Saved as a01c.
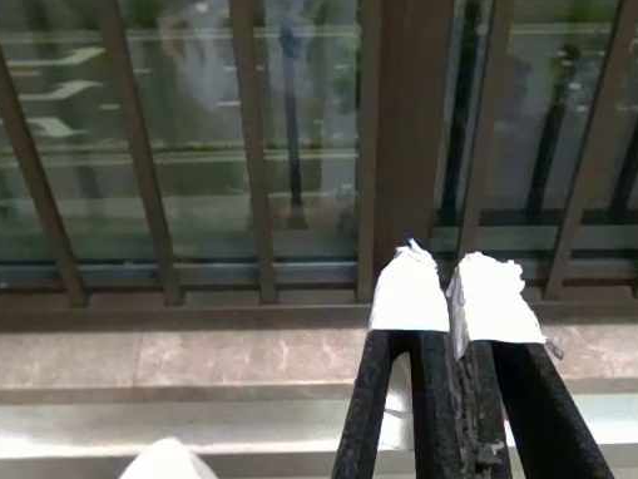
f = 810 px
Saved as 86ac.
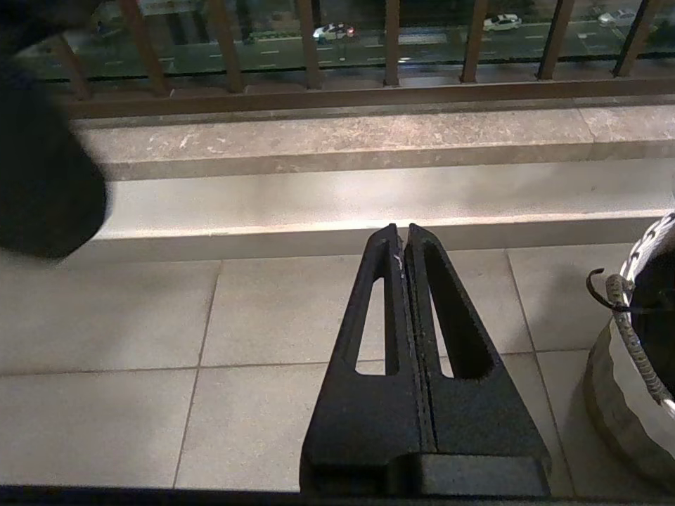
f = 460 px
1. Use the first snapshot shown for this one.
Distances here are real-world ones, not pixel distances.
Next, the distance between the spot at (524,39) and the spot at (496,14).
Looks like 0.056 m.
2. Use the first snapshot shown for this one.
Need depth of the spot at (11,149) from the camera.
It's roughly 0.946 m from the lens.
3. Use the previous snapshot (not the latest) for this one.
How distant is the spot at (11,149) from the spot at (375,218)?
They're about 0.417 m apart.
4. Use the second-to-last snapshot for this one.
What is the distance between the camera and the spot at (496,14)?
Its depth is about 0.782 m.
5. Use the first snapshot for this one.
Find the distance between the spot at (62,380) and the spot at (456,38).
0.658 m or so.
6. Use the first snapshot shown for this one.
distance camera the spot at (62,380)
I'd estimate 1.080 m.
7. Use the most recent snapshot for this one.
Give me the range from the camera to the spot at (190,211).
It's about 0.867 m away.
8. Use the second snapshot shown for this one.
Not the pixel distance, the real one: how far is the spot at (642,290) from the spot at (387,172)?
About 0.432 m, straight-line.
